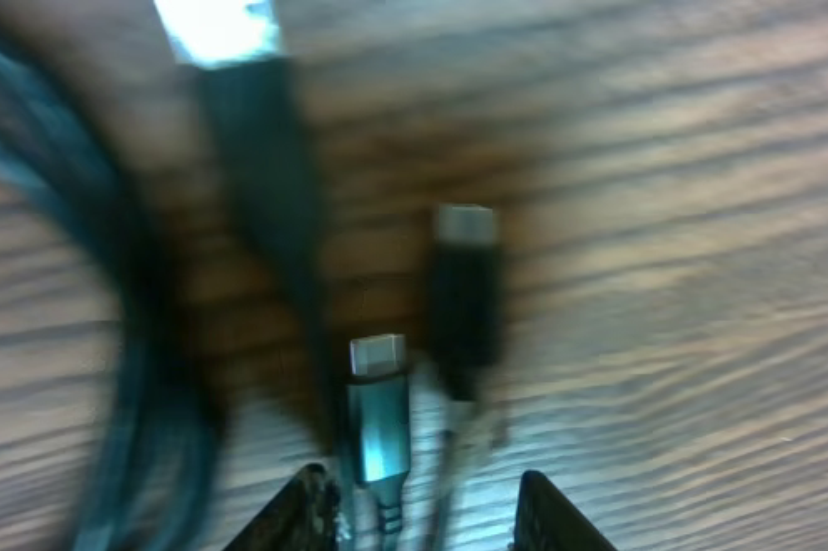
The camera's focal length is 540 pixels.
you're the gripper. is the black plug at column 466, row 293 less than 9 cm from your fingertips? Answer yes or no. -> yes
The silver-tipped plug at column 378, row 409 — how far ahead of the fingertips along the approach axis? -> Roughly 0.8 cm.
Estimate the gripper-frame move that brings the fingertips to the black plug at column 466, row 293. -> Right: 0.6 cm, up: 3.2 cm, forward: 1.7 cm.
